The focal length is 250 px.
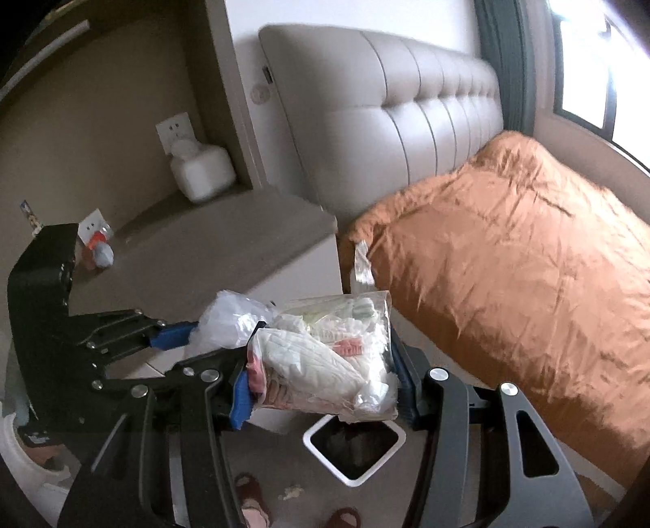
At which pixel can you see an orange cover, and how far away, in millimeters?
(508, 259), 575 millimeters

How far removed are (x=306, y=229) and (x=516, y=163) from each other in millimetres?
1267

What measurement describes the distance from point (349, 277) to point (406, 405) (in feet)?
1.90

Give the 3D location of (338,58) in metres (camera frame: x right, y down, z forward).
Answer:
(0.036, -0.514, 0.456)

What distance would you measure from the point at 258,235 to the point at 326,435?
1.824 feet

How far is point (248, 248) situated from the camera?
325 millimetres

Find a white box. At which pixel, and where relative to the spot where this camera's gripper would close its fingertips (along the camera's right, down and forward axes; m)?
(203, 174), offset (-0.231, -0.214, 0.287)

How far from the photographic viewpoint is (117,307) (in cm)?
27.9

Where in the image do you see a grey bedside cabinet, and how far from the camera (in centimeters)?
(228, 239), 34.7 centimeters

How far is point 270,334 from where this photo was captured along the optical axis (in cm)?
9.7

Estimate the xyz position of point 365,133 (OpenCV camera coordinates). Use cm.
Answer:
(10.8, -35.4, 58.8)

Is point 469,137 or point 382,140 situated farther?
point 469,137

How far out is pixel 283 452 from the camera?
0.74 metres

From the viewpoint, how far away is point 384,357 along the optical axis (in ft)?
0.29

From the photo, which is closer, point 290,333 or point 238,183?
point 290,333

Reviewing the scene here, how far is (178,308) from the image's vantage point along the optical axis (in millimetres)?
264

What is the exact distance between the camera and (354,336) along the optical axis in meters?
0.09

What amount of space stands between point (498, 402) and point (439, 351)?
1.808 feet

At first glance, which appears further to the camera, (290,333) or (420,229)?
(420,229)

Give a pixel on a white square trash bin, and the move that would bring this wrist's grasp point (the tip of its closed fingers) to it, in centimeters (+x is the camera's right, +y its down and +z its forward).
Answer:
(354, 443), offset (7.9, 43.5, 41.5)

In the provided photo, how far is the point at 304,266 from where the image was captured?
358mm
